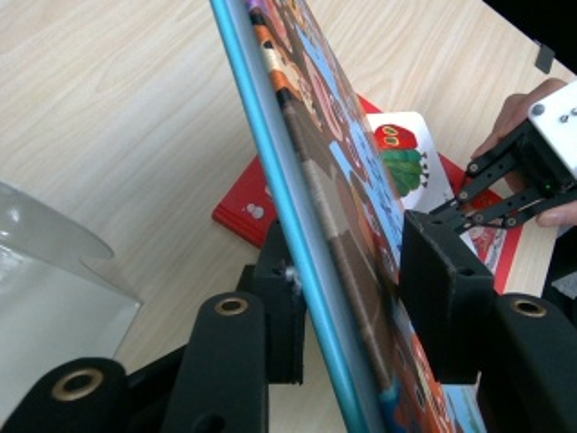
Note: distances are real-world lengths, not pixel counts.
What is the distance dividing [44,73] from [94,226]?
0.420ft

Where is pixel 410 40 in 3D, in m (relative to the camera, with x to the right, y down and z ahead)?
(0.137, -0.197, 0.426)

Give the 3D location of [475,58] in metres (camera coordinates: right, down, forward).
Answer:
(0.221, -0.187, 0.444)

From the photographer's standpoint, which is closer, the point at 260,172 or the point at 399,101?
the point at 260,172

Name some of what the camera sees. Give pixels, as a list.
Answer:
- book [336, 170]

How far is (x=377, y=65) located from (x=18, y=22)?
31.2 centimetres

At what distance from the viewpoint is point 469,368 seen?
7.5 cm

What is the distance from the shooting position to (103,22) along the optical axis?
334mm

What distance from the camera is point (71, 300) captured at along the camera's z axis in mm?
258

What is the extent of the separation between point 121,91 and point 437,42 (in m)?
0.341

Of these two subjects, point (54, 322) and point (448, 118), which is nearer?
point (54, 322)

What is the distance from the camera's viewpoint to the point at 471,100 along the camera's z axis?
0.419 metres

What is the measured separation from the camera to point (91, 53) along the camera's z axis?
322mm

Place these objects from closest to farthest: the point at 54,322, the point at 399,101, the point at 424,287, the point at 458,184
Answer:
the point at 424,287, the point at 54,322, the point at 458,184, the point at 399,101

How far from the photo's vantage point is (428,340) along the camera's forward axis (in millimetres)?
83

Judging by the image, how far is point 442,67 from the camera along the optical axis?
16.68 inches

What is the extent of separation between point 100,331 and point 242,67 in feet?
0.763

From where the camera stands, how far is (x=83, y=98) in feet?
1.007
